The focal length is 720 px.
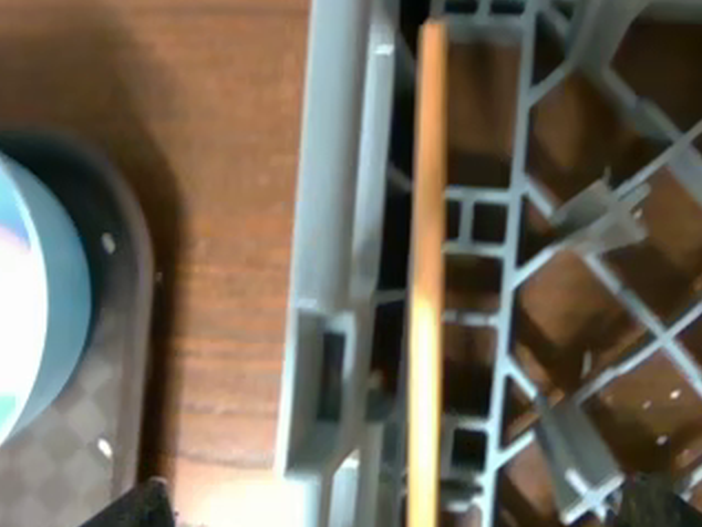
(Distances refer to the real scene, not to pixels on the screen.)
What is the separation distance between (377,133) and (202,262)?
10.6cm

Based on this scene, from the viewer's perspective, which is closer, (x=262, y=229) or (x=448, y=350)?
(x=448, y=350)

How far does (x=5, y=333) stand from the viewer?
205mm

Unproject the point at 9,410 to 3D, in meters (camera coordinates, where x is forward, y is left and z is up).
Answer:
(0.208, 0.097, -0.042)

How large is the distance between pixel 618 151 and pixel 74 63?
184mm

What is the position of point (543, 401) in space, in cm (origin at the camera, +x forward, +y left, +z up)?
(19.5, -5.3, -3.8)

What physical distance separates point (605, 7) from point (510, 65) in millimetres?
60

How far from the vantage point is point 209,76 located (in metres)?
0.243

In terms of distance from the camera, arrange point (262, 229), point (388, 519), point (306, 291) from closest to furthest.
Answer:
point (306, 291) → point (388, 519) → point (262, 229)

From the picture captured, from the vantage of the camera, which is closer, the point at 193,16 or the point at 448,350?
the point at 448,350

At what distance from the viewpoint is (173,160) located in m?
0.245

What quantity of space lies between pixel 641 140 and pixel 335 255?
12.4 cm

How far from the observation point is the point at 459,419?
0.208 m

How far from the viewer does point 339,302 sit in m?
0.136

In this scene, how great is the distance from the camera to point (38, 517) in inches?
9.85

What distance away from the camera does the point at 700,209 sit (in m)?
0.210

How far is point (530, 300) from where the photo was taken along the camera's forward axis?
0.221m

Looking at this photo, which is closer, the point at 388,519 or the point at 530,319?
the point at 388,519

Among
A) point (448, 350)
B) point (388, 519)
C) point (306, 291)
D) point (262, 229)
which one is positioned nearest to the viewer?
point (306, 291)

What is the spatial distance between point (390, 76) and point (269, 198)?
83mm

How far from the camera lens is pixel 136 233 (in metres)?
0.237

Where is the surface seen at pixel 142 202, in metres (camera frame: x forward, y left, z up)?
(0.247, 0.070, 0.021)

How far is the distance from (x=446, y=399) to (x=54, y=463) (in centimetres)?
13.7
